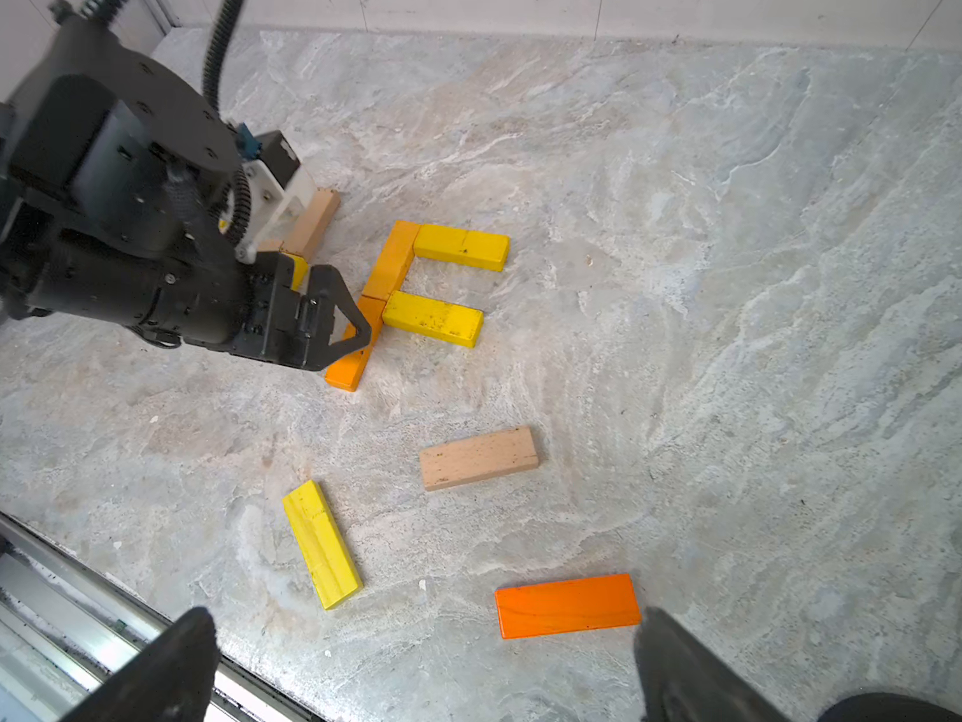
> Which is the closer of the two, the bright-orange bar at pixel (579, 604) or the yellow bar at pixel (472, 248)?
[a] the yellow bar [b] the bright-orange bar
[b] the bright-orange bar
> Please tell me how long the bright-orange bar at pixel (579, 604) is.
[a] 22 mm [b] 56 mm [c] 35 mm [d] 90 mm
[d] 90 mm
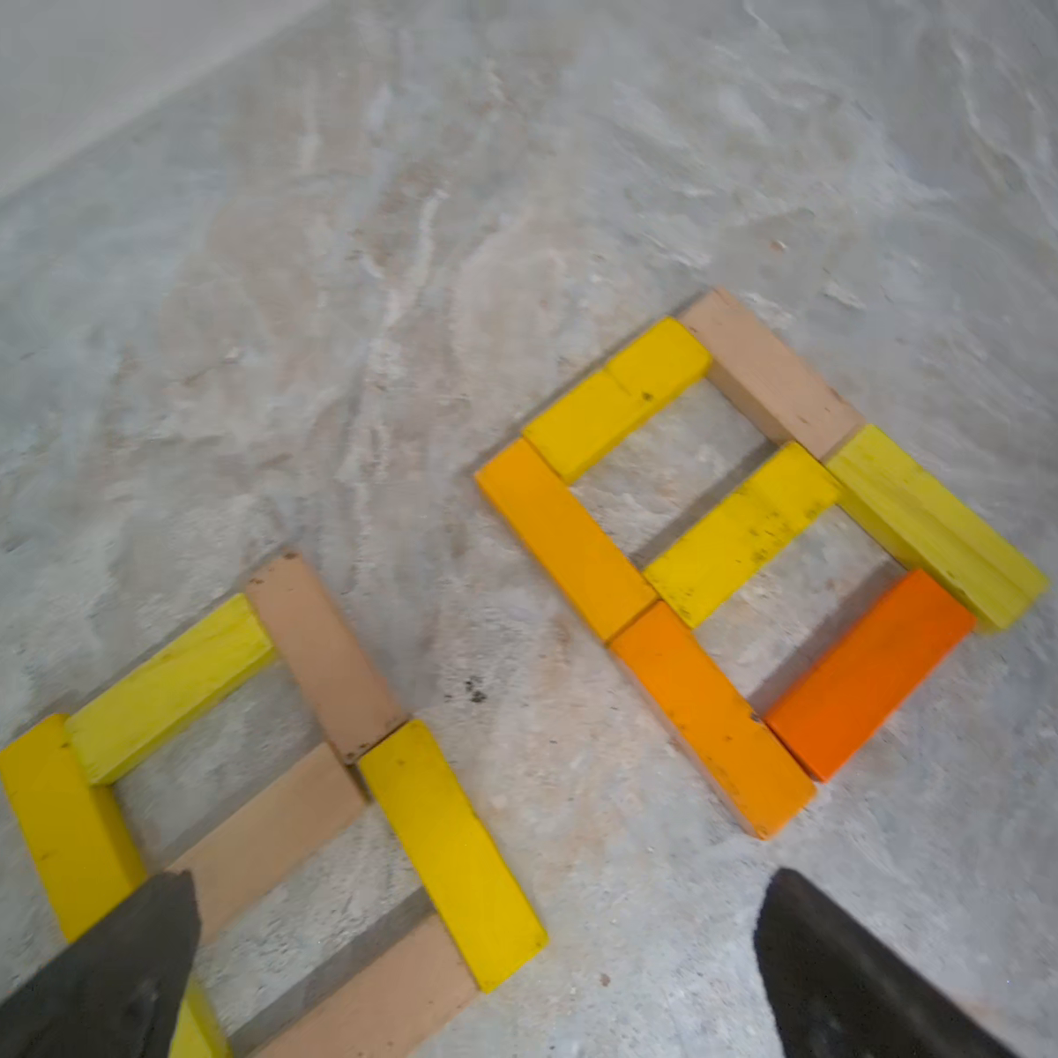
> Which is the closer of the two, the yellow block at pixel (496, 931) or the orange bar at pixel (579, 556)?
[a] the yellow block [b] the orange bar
[a] the yellow block
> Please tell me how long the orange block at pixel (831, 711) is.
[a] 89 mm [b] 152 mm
[a] 89 mm
